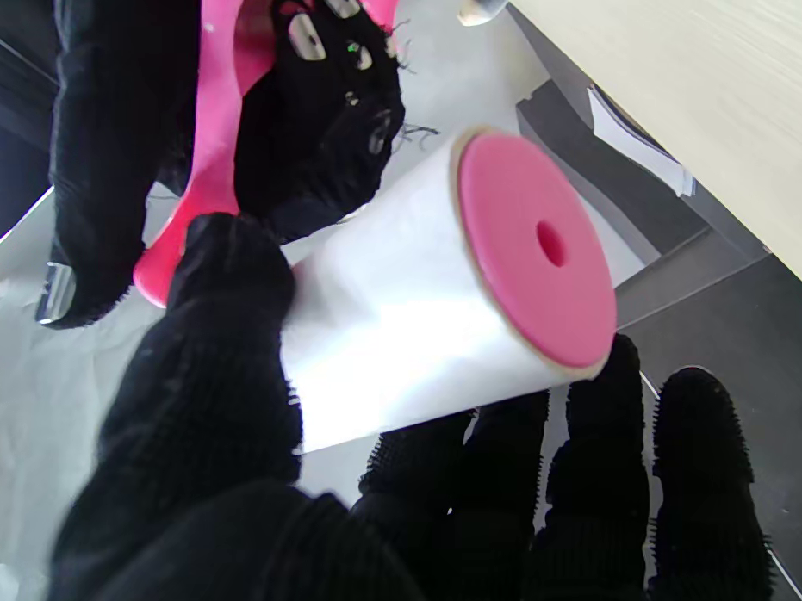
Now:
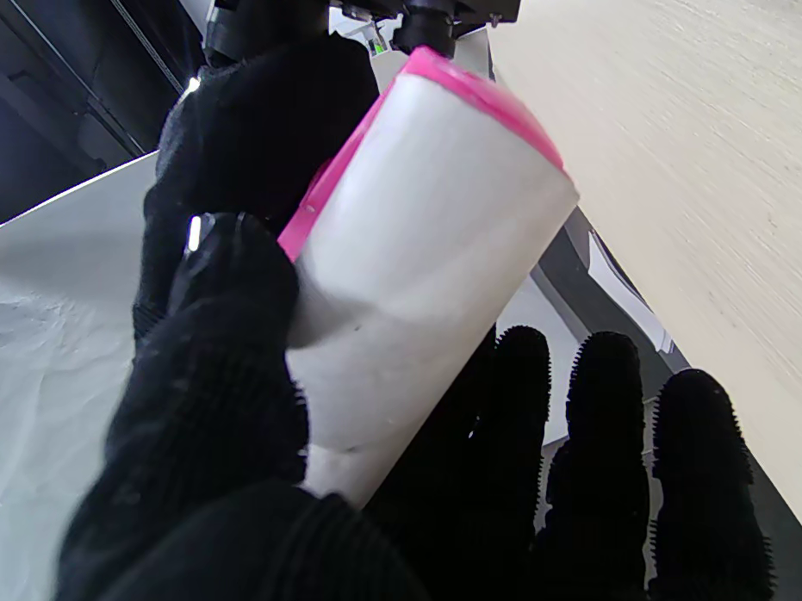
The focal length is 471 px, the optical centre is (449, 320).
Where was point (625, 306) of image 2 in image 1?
[638, 158]
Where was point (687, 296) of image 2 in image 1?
[699, 117]
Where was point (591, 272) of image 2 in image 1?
[597, 132]
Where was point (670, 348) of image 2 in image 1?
[693, 188]
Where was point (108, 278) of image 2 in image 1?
hidden
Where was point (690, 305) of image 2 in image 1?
[703, 126]
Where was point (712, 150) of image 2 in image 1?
out of view
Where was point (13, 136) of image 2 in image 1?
[3, 150]
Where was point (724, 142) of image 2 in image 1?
out of view
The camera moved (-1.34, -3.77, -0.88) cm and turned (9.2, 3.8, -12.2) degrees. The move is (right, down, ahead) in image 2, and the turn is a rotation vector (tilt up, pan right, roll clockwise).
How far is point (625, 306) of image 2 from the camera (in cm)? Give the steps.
Match in image 1: (638, 158)
Lens distortion: small
Without the rotation = (638, 158) rotated by (-9.2, -3.8, 12.2) degrees = (617, 278)
Parallax in y = 278 - 306 = -28 px
Pixels from centre = 278 - 320 = -42 px
Depth = (focal length * move down - pixels from centre * move ahead) / parallax = (471 * (-3.77) - (-42) * (-0.88)) / (-28) = (-1775.67 - 36.96) / (-28) = -1812.63 / (-28) = 64.7 cm
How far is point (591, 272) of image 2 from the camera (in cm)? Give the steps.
Match in image 1: (597, 132)
Lens distortion: small
Without the rotation = (597, 132) rotated by (-9.2, -3.8, 12.2) degrees = (584, 247)
Parallax in y = 247 - 272 = -25 px
Pixels from centre = 247 - 320 = -73 px
Depth = (focal length * move down - pixels from centre * move ahead) / parallax = (471 * (-3.77) - (-73) * (-0.88)) / (-25) = (-1775.67 - 64.24) / (-25) = -1839.91 / (-25) = 73.6 cm
